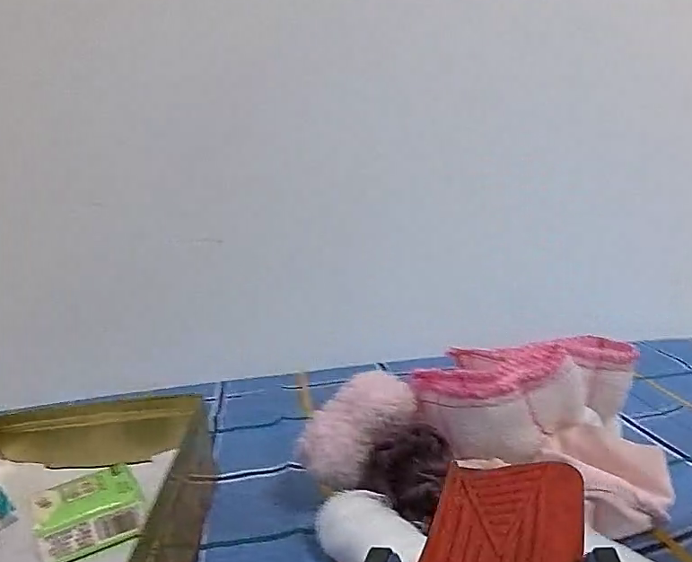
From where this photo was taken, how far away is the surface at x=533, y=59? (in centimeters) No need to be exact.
about 53 centimeters

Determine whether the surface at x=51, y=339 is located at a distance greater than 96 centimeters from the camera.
no

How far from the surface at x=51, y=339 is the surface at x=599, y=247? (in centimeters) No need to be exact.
about 59 centimeters

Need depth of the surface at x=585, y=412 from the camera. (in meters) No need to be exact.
about 0.26 meters

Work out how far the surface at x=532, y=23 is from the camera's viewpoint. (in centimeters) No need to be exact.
about 52 centimeters

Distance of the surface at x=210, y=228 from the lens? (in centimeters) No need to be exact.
about 52 centimeters

